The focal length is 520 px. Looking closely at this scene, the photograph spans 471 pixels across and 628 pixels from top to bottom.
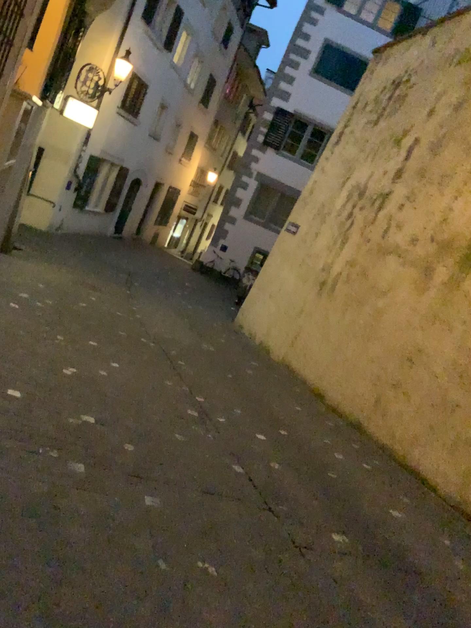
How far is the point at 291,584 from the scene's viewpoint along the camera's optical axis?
262 cm

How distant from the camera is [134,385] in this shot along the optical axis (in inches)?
193

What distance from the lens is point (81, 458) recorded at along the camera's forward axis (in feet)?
9.65

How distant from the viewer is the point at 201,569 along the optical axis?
2.40 m

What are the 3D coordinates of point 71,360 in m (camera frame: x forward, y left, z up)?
(4.67, 1.46, -0.48)

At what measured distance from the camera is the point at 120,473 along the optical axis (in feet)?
9.80

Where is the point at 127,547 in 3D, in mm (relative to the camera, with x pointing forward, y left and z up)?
(2311, 474, -1060)

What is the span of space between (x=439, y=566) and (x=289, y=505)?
106 centimetres

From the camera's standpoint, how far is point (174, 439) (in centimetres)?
396

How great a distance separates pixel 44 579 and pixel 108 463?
1.15 metres

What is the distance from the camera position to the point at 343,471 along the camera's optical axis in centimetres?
484

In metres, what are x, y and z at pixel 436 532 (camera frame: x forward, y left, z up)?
(4.17, -1.61, -1.79)

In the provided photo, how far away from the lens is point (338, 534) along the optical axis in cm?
342

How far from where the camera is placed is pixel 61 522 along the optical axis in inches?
89.1
